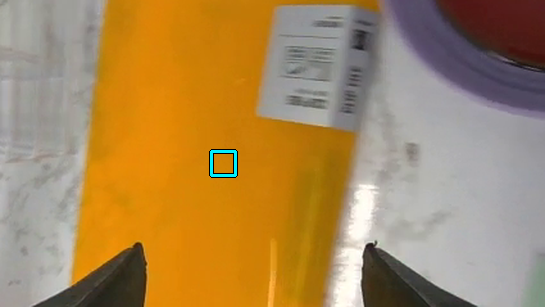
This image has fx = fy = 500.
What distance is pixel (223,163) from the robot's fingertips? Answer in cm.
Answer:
Something like 20.7 centimeters.
